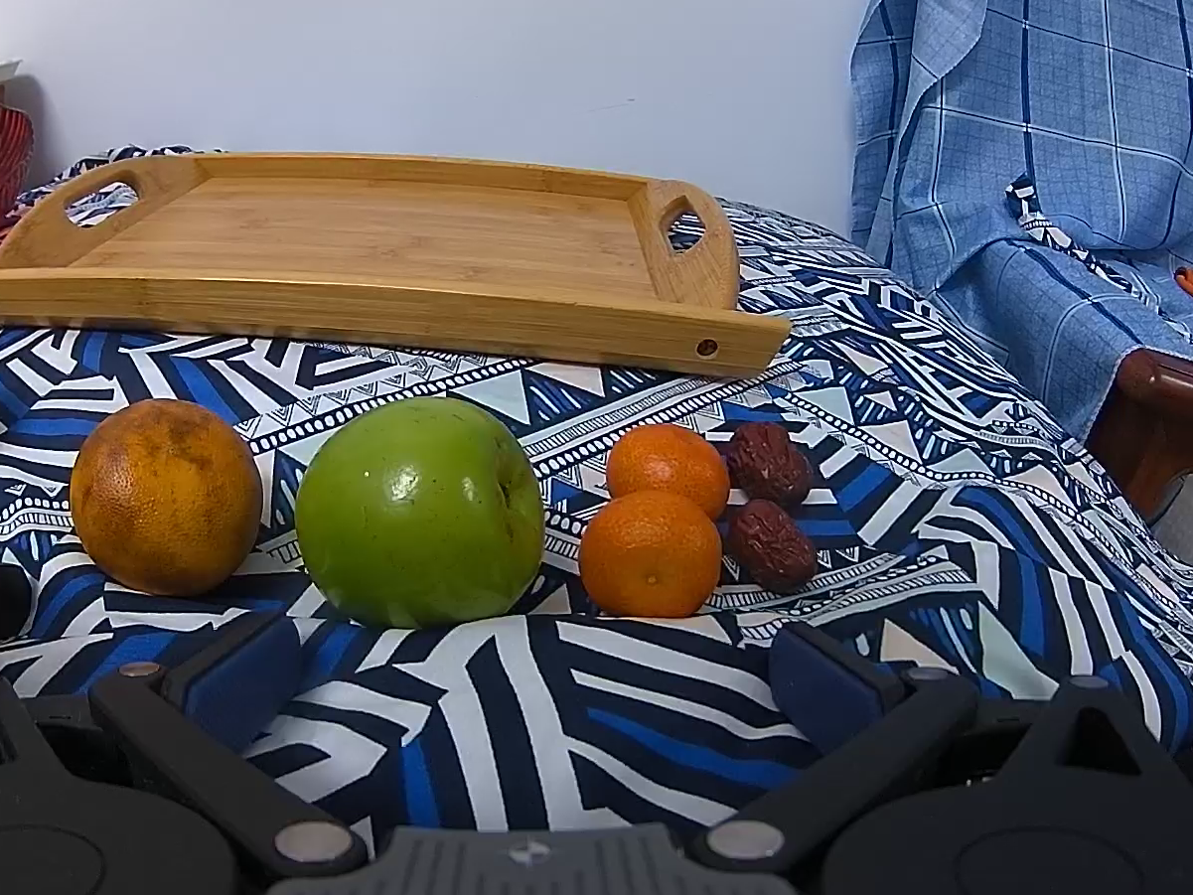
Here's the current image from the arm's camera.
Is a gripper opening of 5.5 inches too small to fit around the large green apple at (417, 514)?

no

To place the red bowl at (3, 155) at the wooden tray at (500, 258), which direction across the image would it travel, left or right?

right

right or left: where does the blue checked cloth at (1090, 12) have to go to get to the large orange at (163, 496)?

left

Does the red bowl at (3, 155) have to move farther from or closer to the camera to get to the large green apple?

closer

